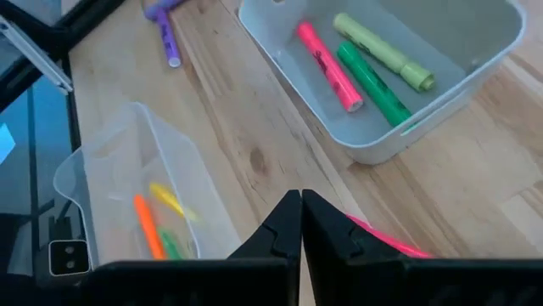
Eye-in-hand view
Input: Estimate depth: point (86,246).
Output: 13.7 inches.
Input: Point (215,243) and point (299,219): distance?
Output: 9.1 inches.
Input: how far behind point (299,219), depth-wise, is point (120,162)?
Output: 12.3 inches.
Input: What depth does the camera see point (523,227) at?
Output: 7.8 inches.
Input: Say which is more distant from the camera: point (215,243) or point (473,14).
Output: Point (215,243).
